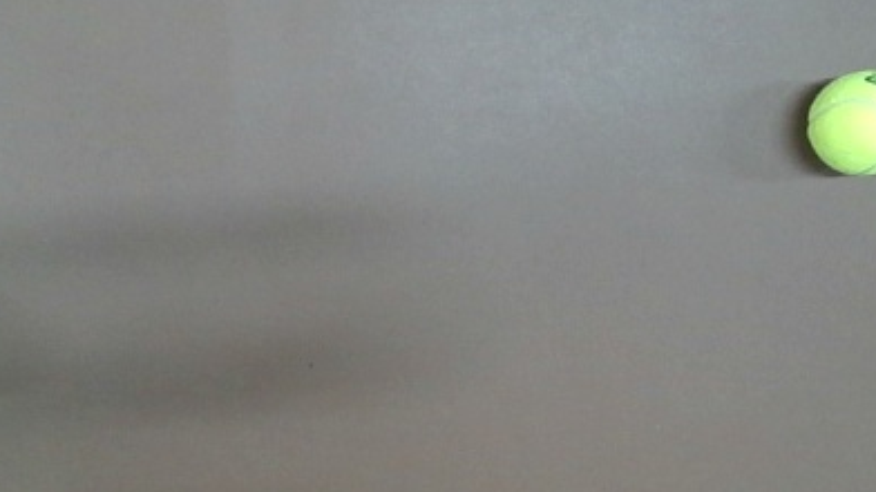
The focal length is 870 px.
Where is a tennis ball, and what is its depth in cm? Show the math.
Location: (865, 121)
Opposite edges: (864, 72), (864, 173)
Span in the image = 173 - 72 = 101 px
Actual span ≈ 6.2 cm
Distance = focal length × actual span / span in the image = 870 × 6.2 / 101 = 53.4 cm
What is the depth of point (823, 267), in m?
0.596
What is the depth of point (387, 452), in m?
0.613
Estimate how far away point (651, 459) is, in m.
0.617
